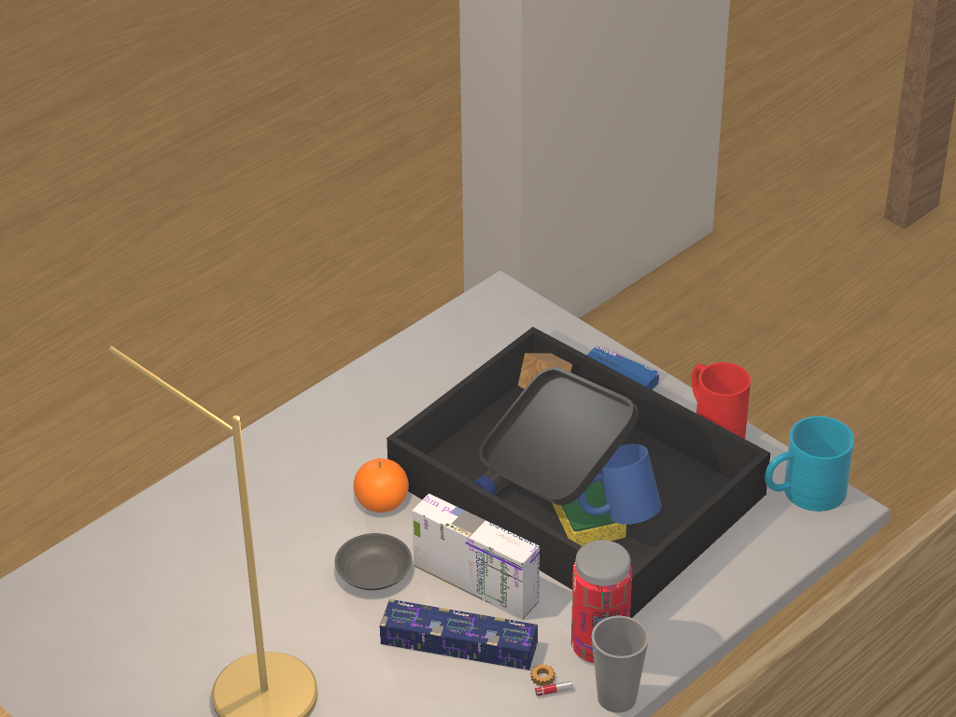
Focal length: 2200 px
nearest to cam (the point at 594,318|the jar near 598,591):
The jar near 598,591.
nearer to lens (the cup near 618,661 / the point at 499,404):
The cup near 618,661.
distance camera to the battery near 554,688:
2.63 m.
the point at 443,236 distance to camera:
4.80 m.
